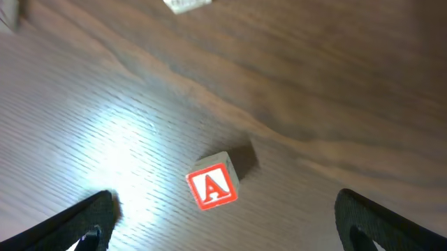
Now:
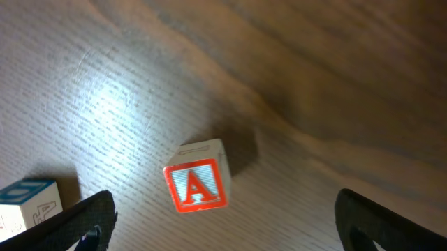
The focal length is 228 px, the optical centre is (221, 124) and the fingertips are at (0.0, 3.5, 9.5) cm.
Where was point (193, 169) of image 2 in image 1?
[208, 173]
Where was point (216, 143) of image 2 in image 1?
[223, 154]
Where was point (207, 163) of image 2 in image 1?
[218, 167]
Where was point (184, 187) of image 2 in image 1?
[203, 189]
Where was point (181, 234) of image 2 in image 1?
[206, 235]
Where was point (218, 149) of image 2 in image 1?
[226, 158]
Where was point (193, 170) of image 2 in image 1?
[208, 174]
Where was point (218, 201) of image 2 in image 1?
[230, 196]
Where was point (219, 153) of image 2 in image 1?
[227, 160]
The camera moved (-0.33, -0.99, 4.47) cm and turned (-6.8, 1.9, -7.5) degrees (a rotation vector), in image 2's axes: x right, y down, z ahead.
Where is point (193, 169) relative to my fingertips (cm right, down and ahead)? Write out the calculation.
Match in image 1: (208, 173)
Lens distortion: small
Corrected for the turn = (208, 173) rotated by (6.8, -1.9, 7.5) degrees = (196, 143)
Shift in y = 143 − 169 = -26 px
Pixels from centre = 143 − 124 = 19 px
Depth = (focal length × move down − pixels from centre × move ahead) / shift = (228 × (-0.99) − 19 × 4.47) / (-26) = (-225.72 − 84.93) / (-26) = -310.65 / (-26) = 11.9 cm
Right of the camera = (x − centre x) × depth / focal length = (193 − 221) × 11.9 / 228 = -1.5 cm
Down from the camera = (y − centre y) × depth / focal length = (169 − 124) × 11.9 / 228 = 2.3 cm
Offset = (right, down, depth) − fingertips = (-1.5, 2.3, 11.9) − (0.0, 3.5, 9.5) = (-1.5, -1.2, 2.4) cm
Would closing now pinch that exact spot? no
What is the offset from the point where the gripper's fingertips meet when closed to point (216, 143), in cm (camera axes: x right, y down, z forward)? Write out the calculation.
Match in image 1: (223, 154)
Lens distortion: small
Corrected for the turn = (223, 154) rotated by (6.8, -1.9, 7.5) degrees = (213, 126)
Shift in y = 126 − 143 = -17 px
Pixels from centre = 126 − 124 = 2 px
Depth = (focal length × move down − pixels from centre × move ahead) / shift = (228 × (-0.99) − 2 × 4.47) / (-17) = (-225.72 − 8.94) / (-17) = -234.66 / (-17) = 13.8 cm
Right of the camera = (x − centre x) × depth / focal length = (216 − 221) × 13.8 / 228 = -0.3 cm
Down from the camera = (y − centre y) × depth / focal length = (143 − 124) × 13.8 / 228 = 1.1 cm
Offset = (right, down, depth) − fingertips = (-0.3, 1.1, 13.8) − (0.0, 3.5, 9.5) = (-0.3, -2.4, 4.3) cm
Would closing now pinch that exact spot? no
